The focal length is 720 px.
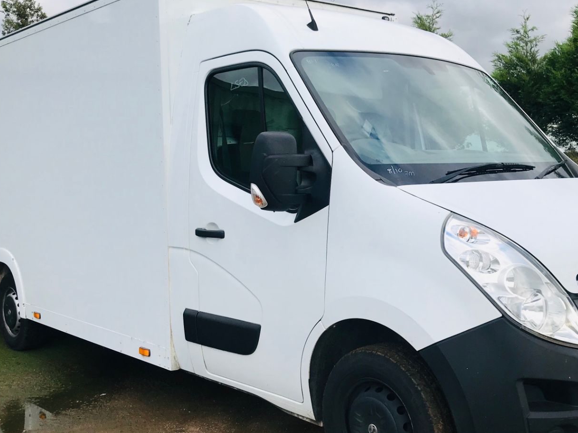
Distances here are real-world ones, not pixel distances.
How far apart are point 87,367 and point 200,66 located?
126 inches

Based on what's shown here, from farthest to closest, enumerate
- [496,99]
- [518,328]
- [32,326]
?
[32,326] → [496,99] → [518,328]

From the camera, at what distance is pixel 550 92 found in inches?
584

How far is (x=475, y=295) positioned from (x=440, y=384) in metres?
0.41

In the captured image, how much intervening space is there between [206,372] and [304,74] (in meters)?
1.80

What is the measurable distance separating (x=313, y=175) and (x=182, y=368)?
5.23 ft

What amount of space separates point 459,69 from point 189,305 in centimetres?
213

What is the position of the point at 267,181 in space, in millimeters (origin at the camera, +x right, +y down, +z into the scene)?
(-97, -162, 3316)

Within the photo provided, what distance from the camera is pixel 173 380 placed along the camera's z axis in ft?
18.6

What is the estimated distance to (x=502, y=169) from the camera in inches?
139

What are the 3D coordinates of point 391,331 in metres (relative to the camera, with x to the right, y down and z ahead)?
(0.45, 0.51, 3.17)

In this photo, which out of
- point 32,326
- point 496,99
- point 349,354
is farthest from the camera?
point 32,326

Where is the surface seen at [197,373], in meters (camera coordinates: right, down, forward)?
(-0.53, 0.92, 4.24)

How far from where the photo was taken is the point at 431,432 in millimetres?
3009

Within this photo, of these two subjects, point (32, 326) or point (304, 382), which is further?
point (32, 326)

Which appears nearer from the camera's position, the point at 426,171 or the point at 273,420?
the point at 426,171

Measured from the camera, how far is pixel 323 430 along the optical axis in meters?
4.30

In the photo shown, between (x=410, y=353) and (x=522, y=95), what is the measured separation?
13613 mm

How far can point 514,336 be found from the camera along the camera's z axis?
2.76m

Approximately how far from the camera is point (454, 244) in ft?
9.64

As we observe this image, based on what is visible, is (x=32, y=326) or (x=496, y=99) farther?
(x=32, y=326)

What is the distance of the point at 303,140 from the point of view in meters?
3.55

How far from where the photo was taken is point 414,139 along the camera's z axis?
361 cm
